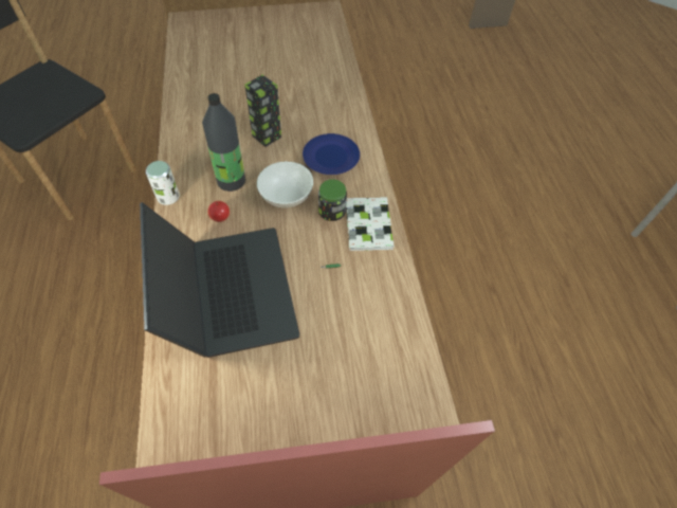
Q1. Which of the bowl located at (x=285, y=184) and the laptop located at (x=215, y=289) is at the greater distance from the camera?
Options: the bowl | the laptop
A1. the bowl

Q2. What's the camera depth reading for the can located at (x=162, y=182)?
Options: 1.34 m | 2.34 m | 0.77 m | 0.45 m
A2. 1.34 m

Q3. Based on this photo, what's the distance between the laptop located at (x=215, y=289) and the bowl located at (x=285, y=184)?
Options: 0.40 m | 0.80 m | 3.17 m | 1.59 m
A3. 0.40 m

